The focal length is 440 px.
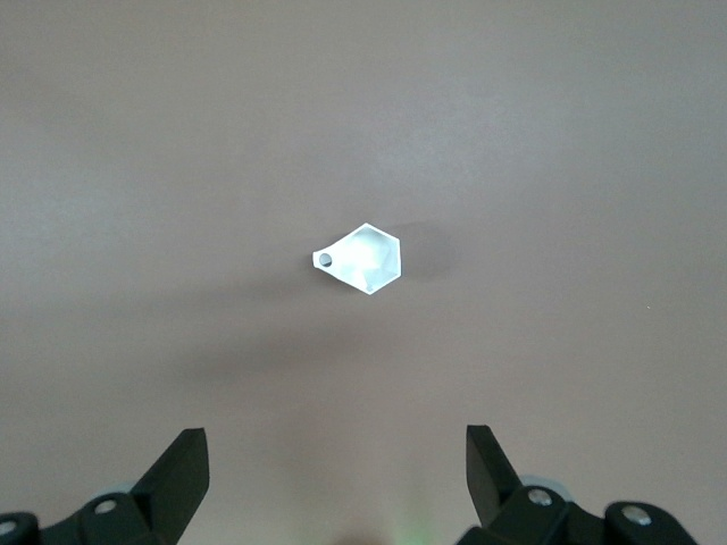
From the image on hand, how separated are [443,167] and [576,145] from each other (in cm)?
18.3

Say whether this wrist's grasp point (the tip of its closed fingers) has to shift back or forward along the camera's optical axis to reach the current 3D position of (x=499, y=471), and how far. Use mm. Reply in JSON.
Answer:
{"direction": "back", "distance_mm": 46}

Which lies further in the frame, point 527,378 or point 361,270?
point 527,378

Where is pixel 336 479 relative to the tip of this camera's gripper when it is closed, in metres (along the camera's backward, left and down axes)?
(-0.522, 0.036, 0.262)

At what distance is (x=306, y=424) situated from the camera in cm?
67.2

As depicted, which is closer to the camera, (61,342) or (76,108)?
(76,108)

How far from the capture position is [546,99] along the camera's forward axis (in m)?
0.59

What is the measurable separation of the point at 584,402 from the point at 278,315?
0.47 m

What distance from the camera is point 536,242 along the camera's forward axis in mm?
618

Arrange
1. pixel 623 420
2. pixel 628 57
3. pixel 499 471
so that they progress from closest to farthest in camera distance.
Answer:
1. pixel 499 471
2. pixel 628 57
3. pixel 623 420

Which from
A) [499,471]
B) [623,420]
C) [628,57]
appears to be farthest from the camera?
[623,420]

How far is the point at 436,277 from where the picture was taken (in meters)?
0.63

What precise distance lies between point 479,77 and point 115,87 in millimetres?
498

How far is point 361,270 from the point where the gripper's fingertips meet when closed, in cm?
43.9

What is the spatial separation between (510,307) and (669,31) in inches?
16.35

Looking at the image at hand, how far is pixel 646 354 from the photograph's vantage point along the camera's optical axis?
2.099ft

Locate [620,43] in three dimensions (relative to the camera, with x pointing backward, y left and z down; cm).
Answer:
(-57.3, -33.5, -30.4)

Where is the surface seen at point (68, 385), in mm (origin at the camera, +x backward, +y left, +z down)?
(-670, 458, 171)

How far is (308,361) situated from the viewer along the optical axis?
0.66 metres

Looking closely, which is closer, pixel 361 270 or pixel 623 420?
pixel 361 270

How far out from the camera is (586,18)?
1.868 ft

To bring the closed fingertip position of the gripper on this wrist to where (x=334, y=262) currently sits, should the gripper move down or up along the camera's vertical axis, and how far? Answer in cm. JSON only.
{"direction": "up", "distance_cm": 7.5}

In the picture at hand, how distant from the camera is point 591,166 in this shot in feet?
1.97

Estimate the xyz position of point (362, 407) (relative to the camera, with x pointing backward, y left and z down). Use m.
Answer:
(-0.665, 0.005, 0.201)

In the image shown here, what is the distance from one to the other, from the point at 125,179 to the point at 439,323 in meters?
0.49

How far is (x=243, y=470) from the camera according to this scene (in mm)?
686

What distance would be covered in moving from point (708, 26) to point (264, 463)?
871 mm
